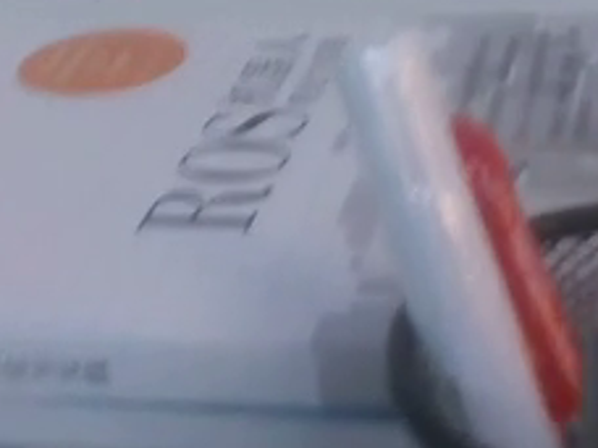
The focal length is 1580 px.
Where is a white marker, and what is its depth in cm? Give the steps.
Position in the image: (460, 305)
Edge pixels: (401, 281), (491, 251)
Apparent size = √((491 − 401)² + (281 − 251)²) = 95 px
True size ≈ 1.4 cm
Depth = focal length × true size / apparent size = 1580 × 1.4 / 95 = 23.3 cm
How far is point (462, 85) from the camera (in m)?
0.439
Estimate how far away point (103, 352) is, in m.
0.336
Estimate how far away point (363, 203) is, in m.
0.376
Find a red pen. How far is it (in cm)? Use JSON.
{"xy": [541, 310], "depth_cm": 24.7}
